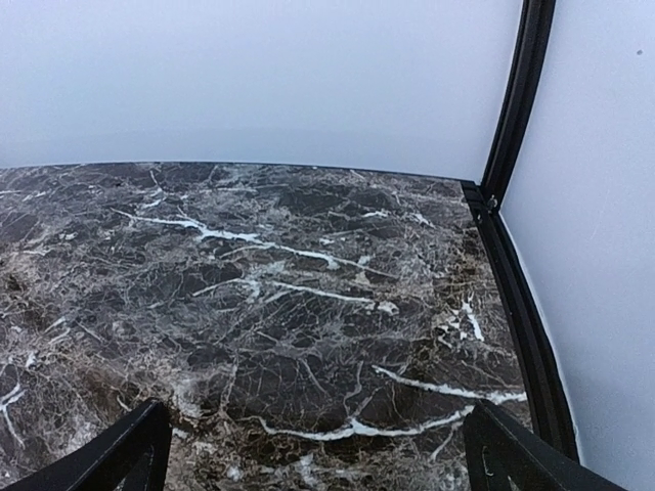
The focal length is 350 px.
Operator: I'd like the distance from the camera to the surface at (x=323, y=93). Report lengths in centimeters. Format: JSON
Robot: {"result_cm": 41.0}
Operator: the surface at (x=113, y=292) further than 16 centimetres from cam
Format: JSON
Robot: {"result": true}
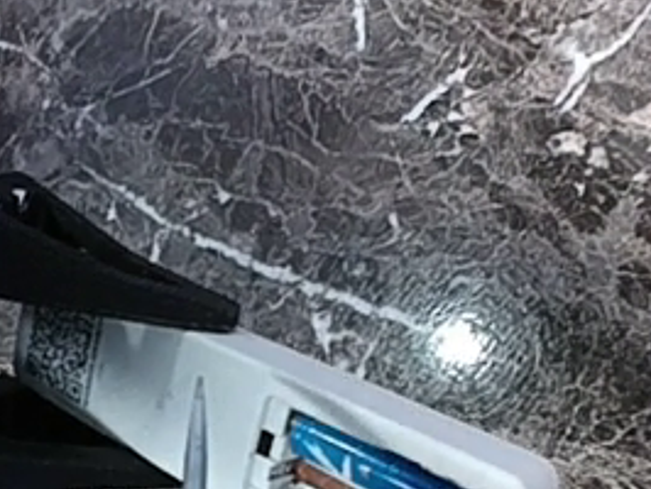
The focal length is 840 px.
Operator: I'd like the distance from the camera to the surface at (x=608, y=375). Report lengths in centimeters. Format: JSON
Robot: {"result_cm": 29.4}
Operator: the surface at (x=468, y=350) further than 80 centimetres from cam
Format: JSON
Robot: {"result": false}
